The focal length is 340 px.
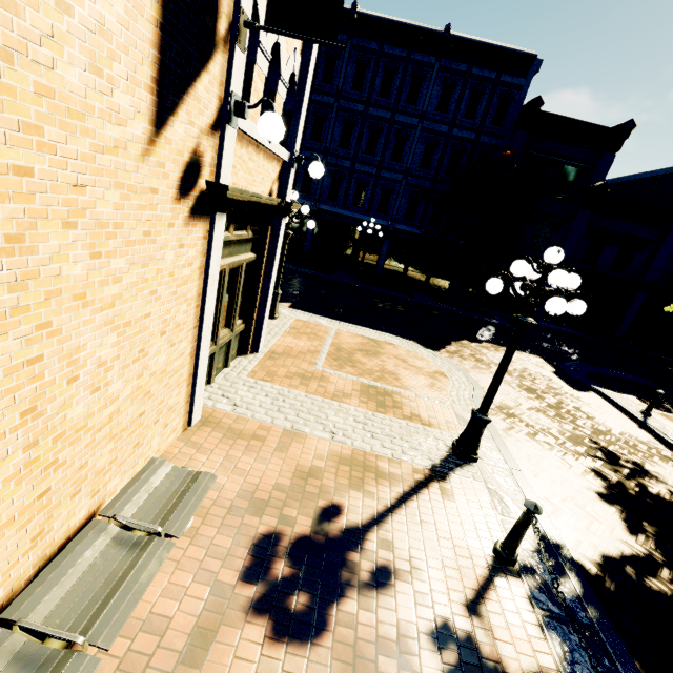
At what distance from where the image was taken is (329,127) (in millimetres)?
19953

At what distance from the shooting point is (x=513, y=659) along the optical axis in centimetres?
316

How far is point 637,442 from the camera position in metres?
8.71

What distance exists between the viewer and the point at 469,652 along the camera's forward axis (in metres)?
3.12

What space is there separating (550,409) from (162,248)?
10157 mm

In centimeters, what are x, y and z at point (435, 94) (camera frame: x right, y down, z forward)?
(562, -1370, 1902)

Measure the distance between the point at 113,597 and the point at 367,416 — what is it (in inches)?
181

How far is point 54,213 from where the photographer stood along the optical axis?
2.07 meters

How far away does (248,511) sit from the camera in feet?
12.9

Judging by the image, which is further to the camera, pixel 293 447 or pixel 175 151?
pixel 293 447

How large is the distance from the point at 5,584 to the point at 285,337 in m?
7.09

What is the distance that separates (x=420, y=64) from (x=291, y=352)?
19.3 metres

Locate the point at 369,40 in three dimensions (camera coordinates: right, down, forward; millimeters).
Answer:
(1816, -16233, 18453)

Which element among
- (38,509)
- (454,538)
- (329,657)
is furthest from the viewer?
(454,538)

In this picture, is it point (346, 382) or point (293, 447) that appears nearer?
point (293, 447)

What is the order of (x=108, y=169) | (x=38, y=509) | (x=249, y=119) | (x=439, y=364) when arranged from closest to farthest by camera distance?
1. (x=108, y=169)
2. (x=38, y=509)
3. (x=249, y=119)
4. (x=439, y=364)

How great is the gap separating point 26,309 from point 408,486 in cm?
478

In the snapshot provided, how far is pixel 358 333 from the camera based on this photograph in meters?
11.0

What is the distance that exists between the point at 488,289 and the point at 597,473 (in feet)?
16.1

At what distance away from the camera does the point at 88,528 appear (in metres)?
2.74

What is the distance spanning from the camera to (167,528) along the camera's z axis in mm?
2898

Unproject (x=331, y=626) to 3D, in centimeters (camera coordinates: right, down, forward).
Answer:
(-4, 262, 304)
